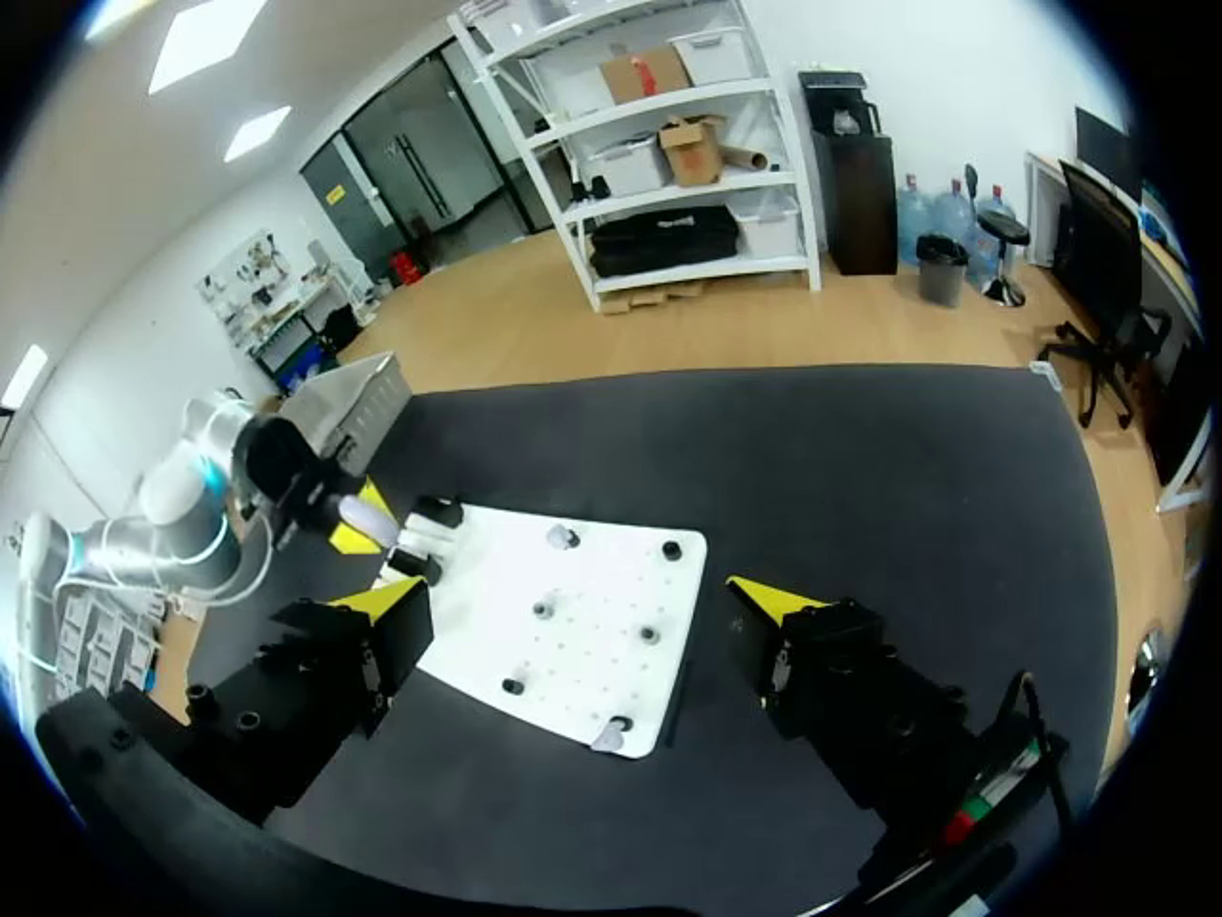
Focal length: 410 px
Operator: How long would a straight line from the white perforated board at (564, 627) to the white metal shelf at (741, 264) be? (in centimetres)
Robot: 187.9
